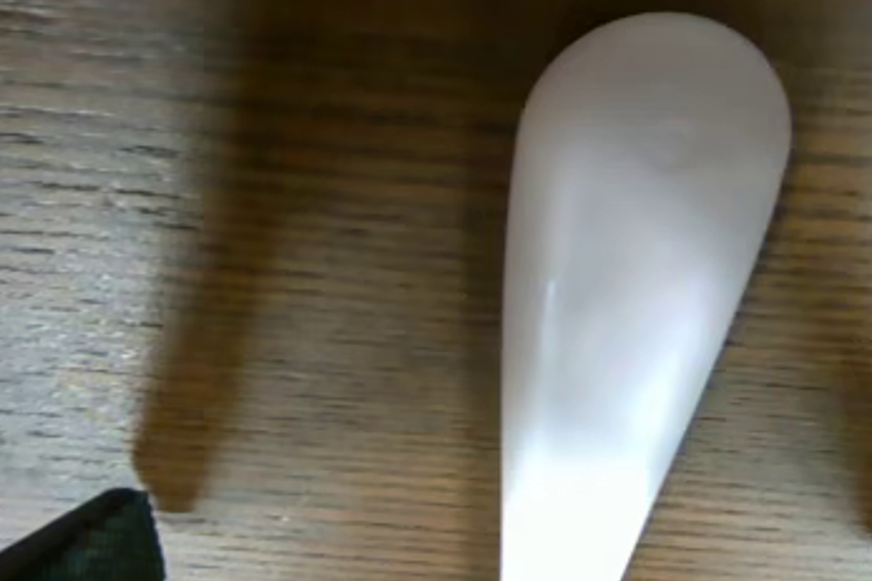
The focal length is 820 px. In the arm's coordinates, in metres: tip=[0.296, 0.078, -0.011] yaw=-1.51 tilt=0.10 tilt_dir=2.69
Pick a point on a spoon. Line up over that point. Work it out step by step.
Spoon: at (657, 124)
Where the gripper would land: (519, 529)
Error right in the picture ≈ 0.011 m
Error up in the picture ≈ 0.053 m
Picture right, in the arm's axes = (cos(yaw), sin(yaw)) = (cos(-1.51), sin(-1.51)) = (0.061, -0.998)
Picture up, in the arm's axes = (-sin(yaw), cos(yaw)) = (0.998, 0.061)
Move = error right * picture right + error up * picture up = 0.011 * (0.061, -0.998) + 0.053 * (0.998, 0.061) = (0.054, -0.008) m
New position = tip + move = (0.296, 0.078) + (0.054, -0.008) = (0.350, 0.070) m
Distance to move = sqrt(0.054^2 + (-0.008)^2) = 0.055 m
Lined up before the move (within 0.02 m)? 0.055 >= 0.02, so no
